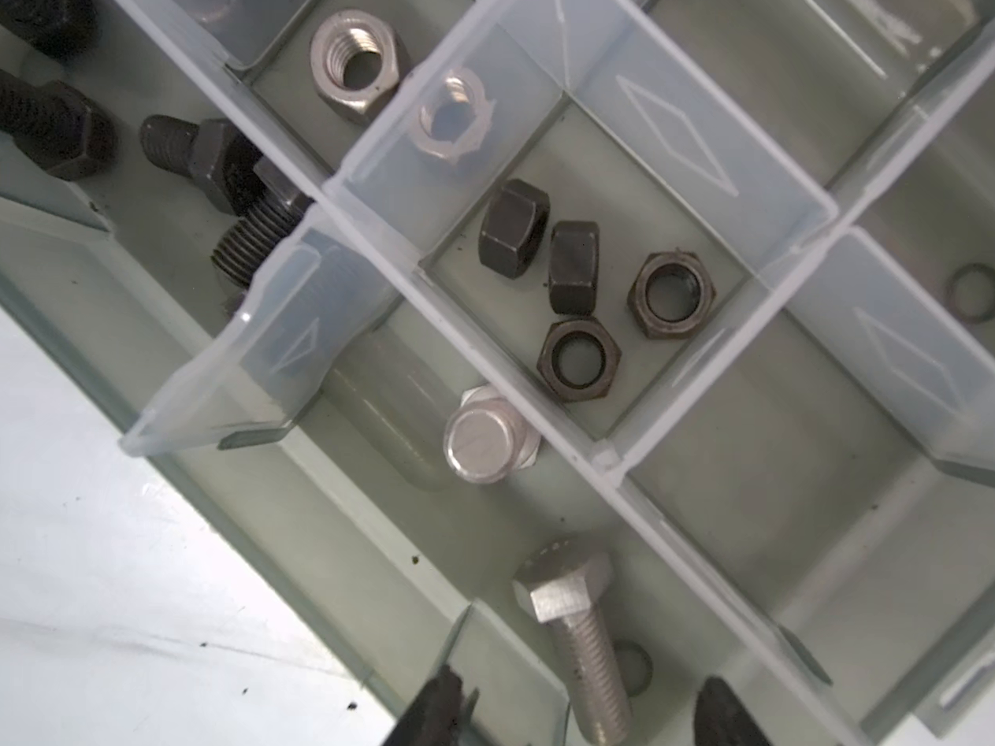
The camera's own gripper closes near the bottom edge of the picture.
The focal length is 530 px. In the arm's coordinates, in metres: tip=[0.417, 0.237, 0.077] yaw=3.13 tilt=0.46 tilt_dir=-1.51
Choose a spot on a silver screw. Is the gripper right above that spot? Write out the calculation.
Silver screw: pixel (561, 581)
Where the gripper would land: (571, 620)
Offset right in the image ≈ -0.002 m
Offset up in the image ≈ 0.010 m
Image right, in the arm's axes = (cos(yaw), sin(yaw)) = (cos(3.13), sin(3.13)) = (-1.000, 0.012)
Image up, in the arm's axes = (-sin(yaw), cos(yaw)) = (-0.012, -1.000)
Move = offset right × image right + offset up × image up = -0.002 × (-1.000, 0.012) + 0.010 × (-0.012, -1.000) = (0.002, -0.010) m
New position = tip + move = (0.417, 0.237) + (0.002, -0.010) = (0.419, 0.227) m
Distance to move = √(0.002² + (-0.010)²) = 0.010 m
Lined up (within 0.02 m)? 0.010 < 0.02, so yes
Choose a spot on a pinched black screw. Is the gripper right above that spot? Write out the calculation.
Pinched black screw: pixel (41, 1)
Where the gripper would land: (571, 620)
Offset right in the image ≈ -0.147 m
Offset up in the image ≈ 0.155 m
Image right, in the arm's axes = (cos(yaw), sin(yaw)) = (cos(3.13), sin(3.13)) = (-1.000, 0.012)
Image up, in the arm's axes = (-sin(yaw), cos(yaw)) = (-0.012, -1.000)
Move = offset right × image right + offset up × image up = -0.147 × (-1.000, 0.012) + 0.155 × (-0.012, -1.000) = (0.145, -0.157) m
New position = tip + move = (0.417, 0.237) + (0.145, -0.157) = (0.562, 0.080) m
Distance to move = √(0.145² + (-0.157)²) = 0.214 m
Lined up (within 0.02 m)? 0.214 ≥ 0.02, so no
